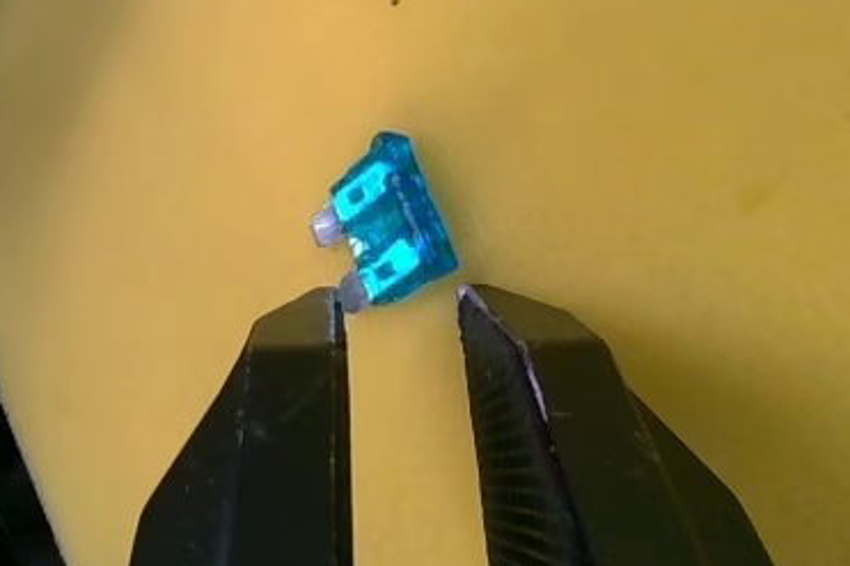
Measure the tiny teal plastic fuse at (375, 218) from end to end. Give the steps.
Actual size: about 1.9 cm
Opposite edges: (353, 164), (408, 295)
Size in the image = sqrt((408 - 353)^2 + (295 - 164)^2) = 142 px
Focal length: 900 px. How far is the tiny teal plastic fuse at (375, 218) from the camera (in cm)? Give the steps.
Depth = focal length * actual size / size in the image = 900 * 1.9 / 142 = 12.0 cm
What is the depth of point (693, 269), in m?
0.090
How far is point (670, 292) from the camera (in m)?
0.092
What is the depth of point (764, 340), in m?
0.085
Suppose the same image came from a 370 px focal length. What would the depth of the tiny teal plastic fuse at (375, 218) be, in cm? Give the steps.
Depth = focal length * actual size / size in the image = 370 * 1.9 / 142 = 5.0 cm
